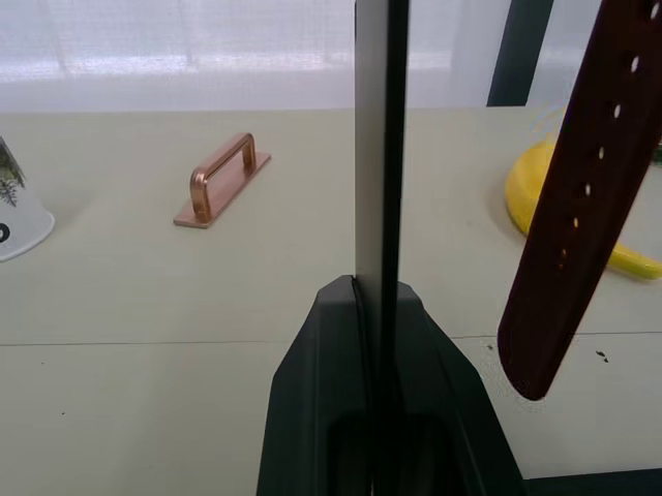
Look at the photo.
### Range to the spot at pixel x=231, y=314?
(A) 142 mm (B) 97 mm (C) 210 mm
C

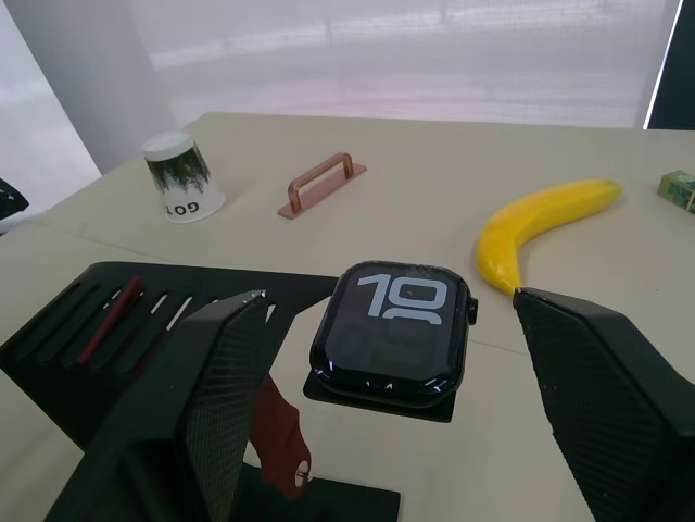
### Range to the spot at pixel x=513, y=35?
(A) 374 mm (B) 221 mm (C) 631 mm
C

